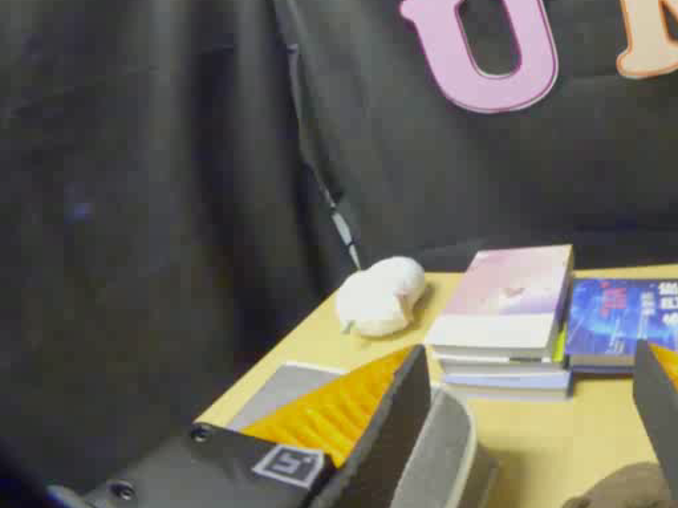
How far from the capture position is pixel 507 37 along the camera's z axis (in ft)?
2.09

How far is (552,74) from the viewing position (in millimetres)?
621

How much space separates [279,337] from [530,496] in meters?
0.73

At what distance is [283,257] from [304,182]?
0.21 metres

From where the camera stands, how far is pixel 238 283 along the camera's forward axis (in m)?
0.94

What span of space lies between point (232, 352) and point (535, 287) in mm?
673

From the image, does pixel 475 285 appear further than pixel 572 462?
Yes

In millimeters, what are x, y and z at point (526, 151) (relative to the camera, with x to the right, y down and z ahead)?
(346, -222, 742)

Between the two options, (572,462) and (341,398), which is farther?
(572,462)

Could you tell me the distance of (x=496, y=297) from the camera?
1.752 feet

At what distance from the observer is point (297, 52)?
0.96 metres

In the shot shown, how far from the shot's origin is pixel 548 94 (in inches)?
25.55

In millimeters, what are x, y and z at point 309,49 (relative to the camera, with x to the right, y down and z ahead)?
(-109, -520, 922)

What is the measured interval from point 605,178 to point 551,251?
0.25 m

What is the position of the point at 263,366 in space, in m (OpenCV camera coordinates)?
(-0.159, 0.236, 0.793)

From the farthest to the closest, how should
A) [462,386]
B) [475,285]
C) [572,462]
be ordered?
[475,285], [462,386], [572,462]

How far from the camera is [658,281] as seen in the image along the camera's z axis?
1.478 ft

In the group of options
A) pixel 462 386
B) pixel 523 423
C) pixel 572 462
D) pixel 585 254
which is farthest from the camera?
pixel 585 254

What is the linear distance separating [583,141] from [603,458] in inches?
23.97

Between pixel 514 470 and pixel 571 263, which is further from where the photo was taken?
pixel 571 263

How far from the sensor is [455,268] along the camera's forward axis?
0.99 m

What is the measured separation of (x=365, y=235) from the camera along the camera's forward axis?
1089mm

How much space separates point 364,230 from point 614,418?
0.80 m
